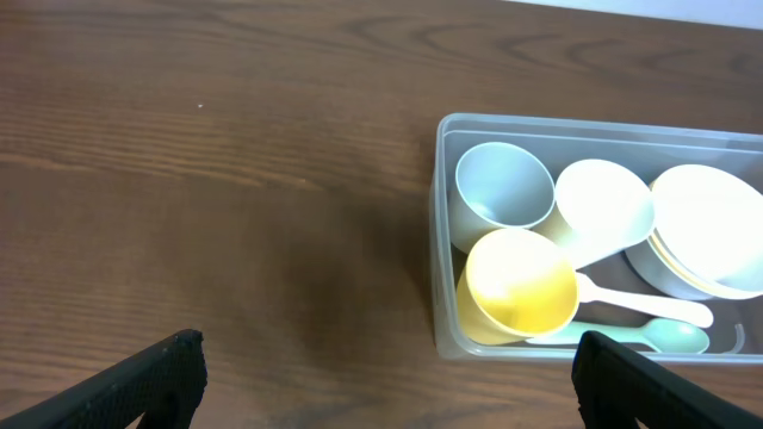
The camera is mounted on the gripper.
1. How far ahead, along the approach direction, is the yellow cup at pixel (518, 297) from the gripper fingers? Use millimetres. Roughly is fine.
179 millimeters.
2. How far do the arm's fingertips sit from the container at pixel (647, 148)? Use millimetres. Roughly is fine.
336 millimeters.
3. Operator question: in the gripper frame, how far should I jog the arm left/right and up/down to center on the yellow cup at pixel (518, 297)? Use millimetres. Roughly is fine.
108 millimeters to the right, 123 millimeters down.
